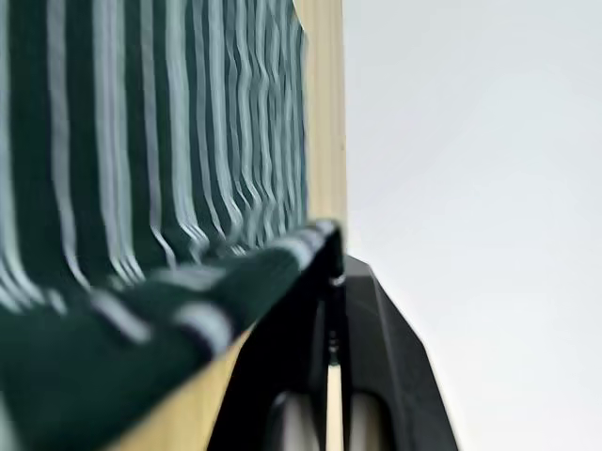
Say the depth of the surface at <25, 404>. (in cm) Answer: Approximately 9.0cm.
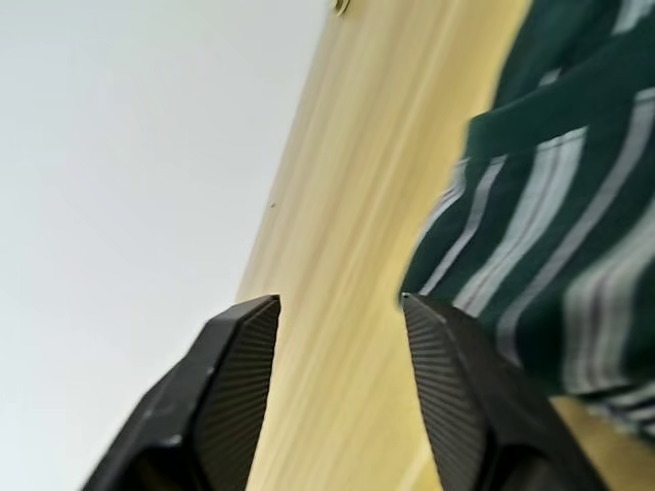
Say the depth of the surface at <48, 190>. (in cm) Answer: Approximately 47.1cm.
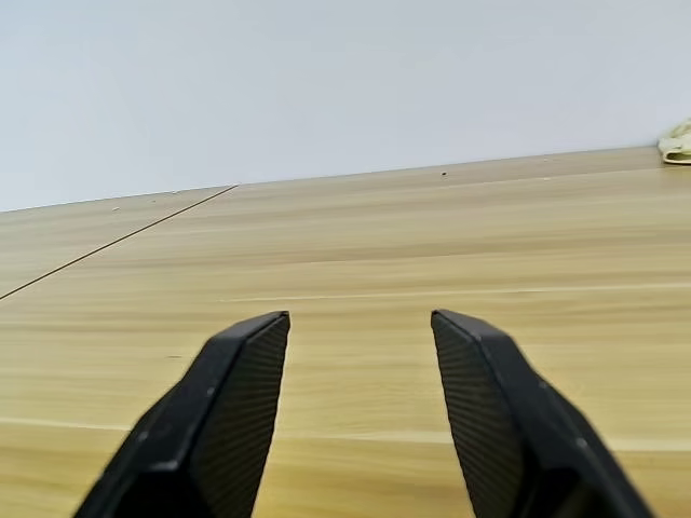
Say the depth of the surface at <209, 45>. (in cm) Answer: Approximately 54.3cm.
